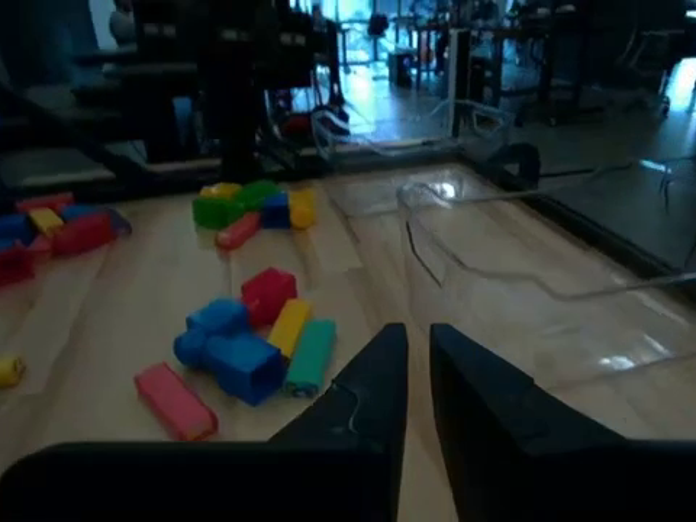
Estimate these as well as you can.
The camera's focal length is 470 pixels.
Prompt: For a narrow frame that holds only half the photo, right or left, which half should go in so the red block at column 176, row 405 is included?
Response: left

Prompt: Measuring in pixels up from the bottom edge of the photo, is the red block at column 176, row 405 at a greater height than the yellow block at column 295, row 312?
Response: no

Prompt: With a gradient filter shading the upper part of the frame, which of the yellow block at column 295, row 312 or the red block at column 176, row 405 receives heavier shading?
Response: the yellow block

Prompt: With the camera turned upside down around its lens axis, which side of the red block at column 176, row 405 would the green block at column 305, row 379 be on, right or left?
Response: left

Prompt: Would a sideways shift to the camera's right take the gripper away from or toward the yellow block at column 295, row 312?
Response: away from

